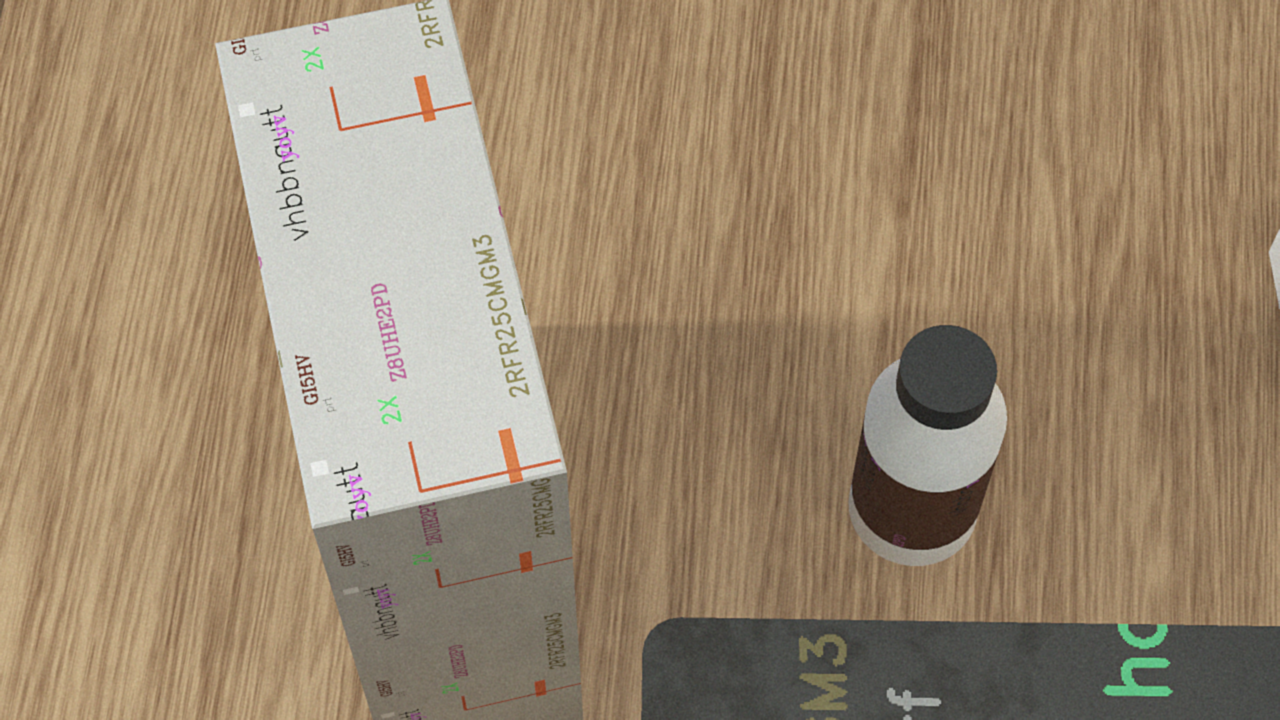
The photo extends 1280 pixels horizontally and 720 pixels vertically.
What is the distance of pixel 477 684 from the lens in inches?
30.58

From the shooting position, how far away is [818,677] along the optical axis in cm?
84.1

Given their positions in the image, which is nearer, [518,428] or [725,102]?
[518,428]

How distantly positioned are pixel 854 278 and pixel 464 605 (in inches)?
9.95

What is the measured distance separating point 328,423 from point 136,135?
12.53 inches

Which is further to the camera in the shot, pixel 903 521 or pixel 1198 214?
pixel 1198 214

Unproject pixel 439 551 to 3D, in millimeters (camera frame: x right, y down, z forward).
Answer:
(-54, 51, 672)

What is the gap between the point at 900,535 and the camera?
2.745 feet

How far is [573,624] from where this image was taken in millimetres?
749

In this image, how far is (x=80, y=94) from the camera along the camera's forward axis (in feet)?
3.087

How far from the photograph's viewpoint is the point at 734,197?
92.2 centimetres

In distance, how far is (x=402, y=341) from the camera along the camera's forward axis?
0.661m

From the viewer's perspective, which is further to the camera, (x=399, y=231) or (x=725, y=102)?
(x=725, y=102)

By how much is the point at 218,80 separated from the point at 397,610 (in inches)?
12.24

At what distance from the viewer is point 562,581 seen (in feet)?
2.345

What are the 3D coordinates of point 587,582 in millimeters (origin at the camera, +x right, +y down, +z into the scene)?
(-18, 76, 856)

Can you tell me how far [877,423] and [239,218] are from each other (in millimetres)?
265
